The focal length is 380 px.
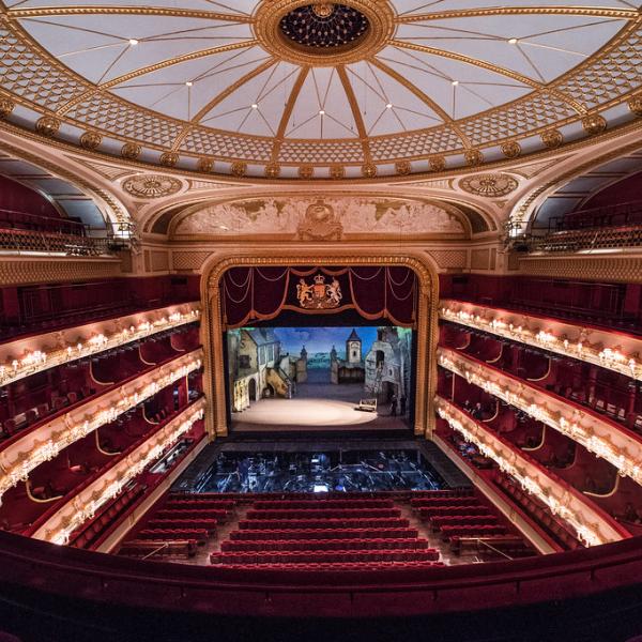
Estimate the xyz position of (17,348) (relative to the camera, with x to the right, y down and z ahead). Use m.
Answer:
(-5.87, 0.53, 7.41)

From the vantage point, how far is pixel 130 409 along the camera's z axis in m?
10.7

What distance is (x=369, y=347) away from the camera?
64.3ft

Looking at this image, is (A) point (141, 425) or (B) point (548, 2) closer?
(B) point (548, 2)

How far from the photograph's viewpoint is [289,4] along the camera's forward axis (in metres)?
5.36

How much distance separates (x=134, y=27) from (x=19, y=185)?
7.16m

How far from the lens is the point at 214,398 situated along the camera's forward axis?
15156 mm

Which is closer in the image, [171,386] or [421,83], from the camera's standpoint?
[421,83]

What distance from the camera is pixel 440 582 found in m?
2.02

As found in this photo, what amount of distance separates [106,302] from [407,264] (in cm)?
1054

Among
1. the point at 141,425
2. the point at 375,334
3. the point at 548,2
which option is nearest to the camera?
the point at 548,2

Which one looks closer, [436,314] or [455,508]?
[455,508]

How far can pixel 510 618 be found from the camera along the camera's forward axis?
1949 millimetres

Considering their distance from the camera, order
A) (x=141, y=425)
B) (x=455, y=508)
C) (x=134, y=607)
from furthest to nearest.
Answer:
(x=141, y=425) → (x=455, y=508) → (x=134, y=607)

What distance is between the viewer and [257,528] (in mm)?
9586

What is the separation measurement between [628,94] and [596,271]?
15.5ft

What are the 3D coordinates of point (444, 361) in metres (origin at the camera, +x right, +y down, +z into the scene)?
(4.58, 1.49, 14.20)

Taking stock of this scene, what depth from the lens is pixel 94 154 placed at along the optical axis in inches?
329

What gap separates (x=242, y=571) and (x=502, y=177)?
36.5ft

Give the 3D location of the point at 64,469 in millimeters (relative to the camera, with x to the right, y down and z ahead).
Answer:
(-6562, 3795, 9812)

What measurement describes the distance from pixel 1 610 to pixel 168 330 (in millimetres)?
11261

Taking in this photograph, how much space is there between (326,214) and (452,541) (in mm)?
10407

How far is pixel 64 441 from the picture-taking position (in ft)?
27.3
